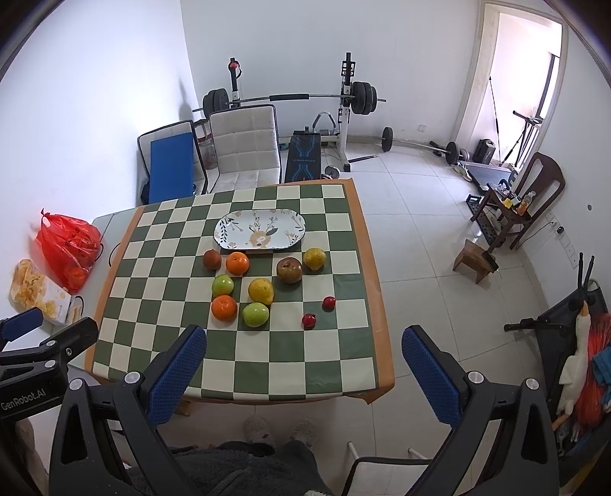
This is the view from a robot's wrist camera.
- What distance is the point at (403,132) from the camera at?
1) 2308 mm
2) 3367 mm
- 1) 2308 mm
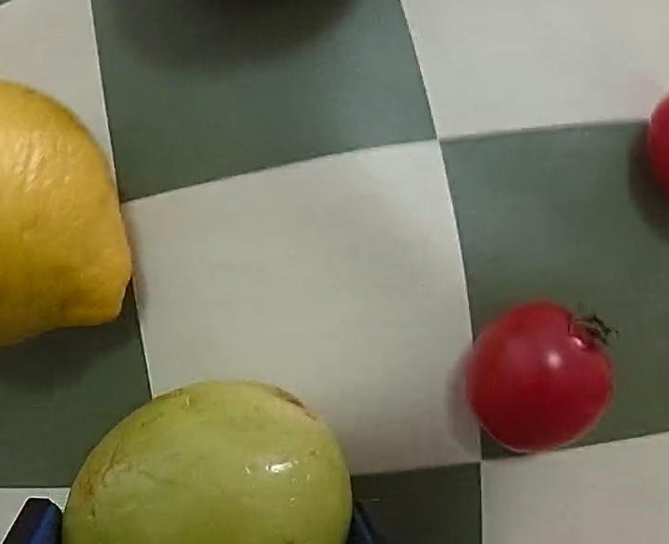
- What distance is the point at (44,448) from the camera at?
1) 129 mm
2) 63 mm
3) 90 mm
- 1) 129 mm
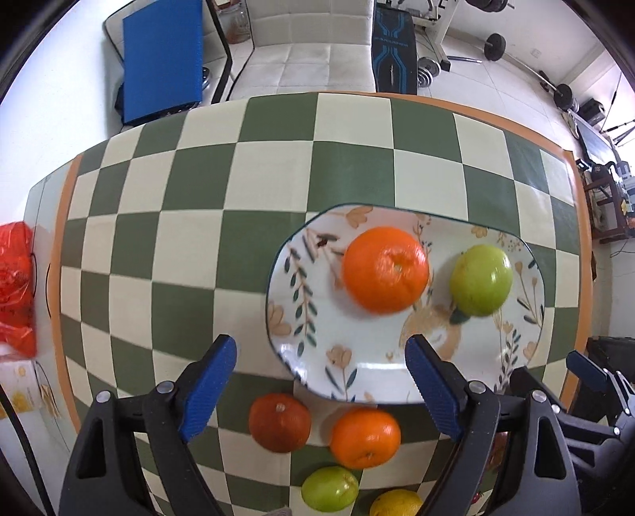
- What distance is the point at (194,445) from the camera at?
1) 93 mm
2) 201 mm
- 2) 201 mm
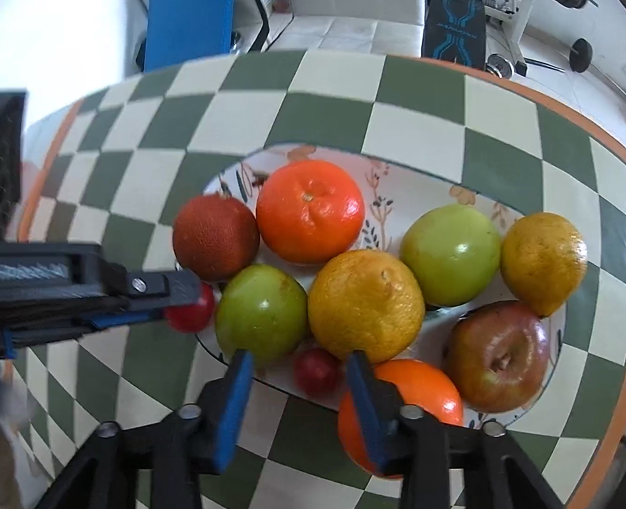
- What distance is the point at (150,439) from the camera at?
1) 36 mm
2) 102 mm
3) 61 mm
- 3) 61 mm
